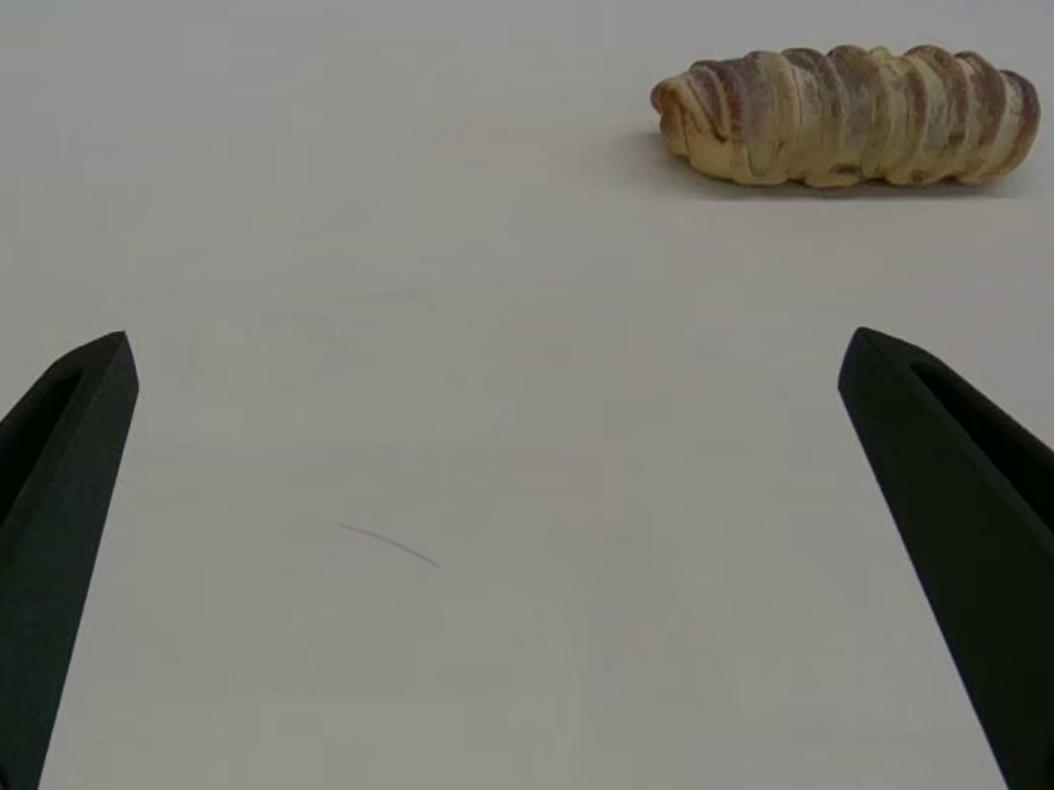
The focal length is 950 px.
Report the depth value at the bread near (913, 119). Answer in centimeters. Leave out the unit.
36.7

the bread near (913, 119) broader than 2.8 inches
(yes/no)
No.

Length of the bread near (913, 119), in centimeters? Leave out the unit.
14.8

